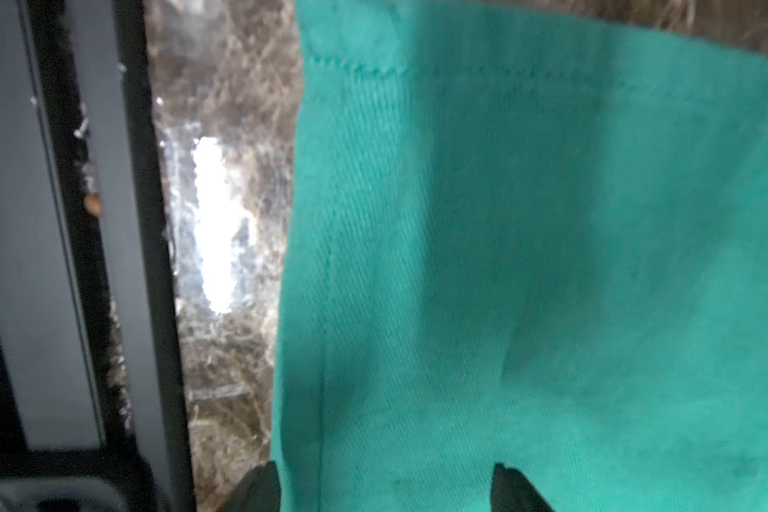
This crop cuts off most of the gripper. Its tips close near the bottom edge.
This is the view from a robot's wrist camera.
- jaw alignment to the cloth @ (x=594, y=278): right 0.063 meters / up 0.041 meters
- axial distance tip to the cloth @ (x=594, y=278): 0.037 meters
